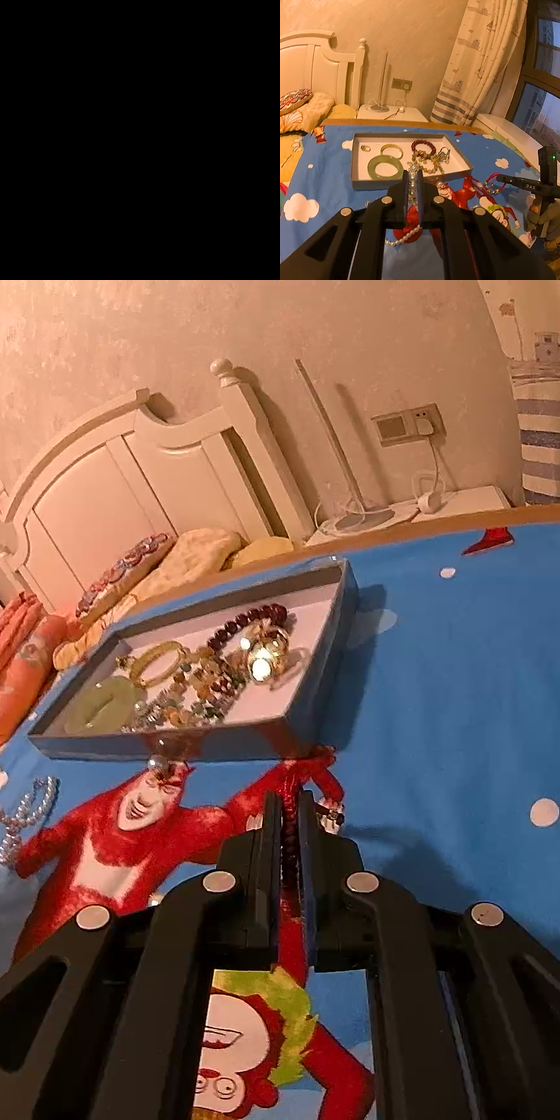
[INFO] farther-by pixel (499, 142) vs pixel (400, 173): 0.34 m
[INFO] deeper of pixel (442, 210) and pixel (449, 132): pixel (449, 132)
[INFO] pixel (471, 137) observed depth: 0.56 m
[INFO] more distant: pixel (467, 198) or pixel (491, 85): pixel (491, 85)
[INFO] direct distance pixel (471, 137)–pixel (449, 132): 0.11 m
